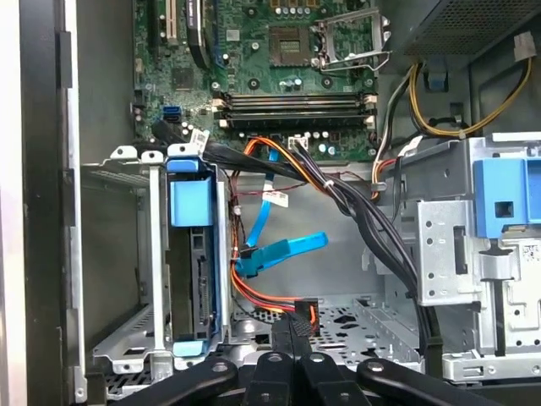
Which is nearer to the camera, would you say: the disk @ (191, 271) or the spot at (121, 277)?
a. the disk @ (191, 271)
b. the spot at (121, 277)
a
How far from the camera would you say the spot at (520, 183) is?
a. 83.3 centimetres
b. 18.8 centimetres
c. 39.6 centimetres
b
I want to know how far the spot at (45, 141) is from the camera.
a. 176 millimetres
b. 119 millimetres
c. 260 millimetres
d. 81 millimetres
a
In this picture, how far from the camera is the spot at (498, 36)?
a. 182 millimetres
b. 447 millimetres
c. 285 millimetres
c
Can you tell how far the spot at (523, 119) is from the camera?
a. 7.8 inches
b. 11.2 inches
b
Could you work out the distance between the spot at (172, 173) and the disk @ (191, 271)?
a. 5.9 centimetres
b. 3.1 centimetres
a
